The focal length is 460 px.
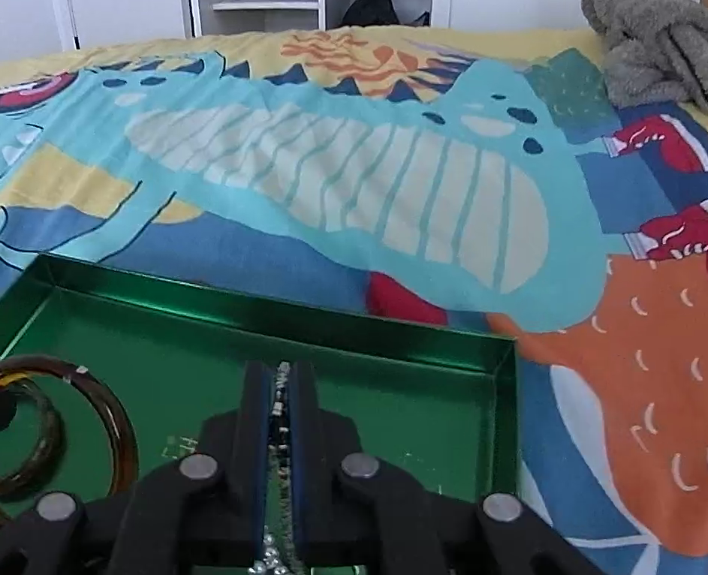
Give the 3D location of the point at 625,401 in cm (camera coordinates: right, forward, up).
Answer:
(15.5, 22.2, -6.6)

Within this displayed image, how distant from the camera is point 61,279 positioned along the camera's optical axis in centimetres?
26.6

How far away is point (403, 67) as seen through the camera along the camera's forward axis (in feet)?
2.037

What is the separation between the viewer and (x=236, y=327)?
0.261m

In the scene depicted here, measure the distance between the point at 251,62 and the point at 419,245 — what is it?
0.492 metres

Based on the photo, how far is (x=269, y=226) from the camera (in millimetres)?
325

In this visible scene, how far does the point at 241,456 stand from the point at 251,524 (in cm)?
1.7

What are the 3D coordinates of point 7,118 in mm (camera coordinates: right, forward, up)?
(-508, 506, 249)

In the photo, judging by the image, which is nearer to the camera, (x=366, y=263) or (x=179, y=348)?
(x=179, y=348)

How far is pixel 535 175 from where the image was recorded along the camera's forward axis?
0.412m

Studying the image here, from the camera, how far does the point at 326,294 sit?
0.930 ft

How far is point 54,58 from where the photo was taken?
0.792 metres

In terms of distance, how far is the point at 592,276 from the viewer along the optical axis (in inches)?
12.01

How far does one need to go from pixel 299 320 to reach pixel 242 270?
7.2cm

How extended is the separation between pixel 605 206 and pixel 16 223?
528 mm

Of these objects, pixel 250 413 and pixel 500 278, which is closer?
pixel 250 413

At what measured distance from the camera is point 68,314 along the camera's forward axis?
25.9cm

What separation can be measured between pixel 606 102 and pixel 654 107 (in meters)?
0.071

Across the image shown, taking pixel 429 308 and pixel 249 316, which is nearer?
pixel 249 316

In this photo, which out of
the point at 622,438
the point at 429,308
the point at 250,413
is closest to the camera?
the point at 250,413

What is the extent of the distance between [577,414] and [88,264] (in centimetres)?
29.5

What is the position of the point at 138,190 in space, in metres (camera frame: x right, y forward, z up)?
(-0.186, 0.362, 0.084)

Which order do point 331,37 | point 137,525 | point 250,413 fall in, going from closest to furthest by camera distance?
point 137,525
point 250,413
point 331,37
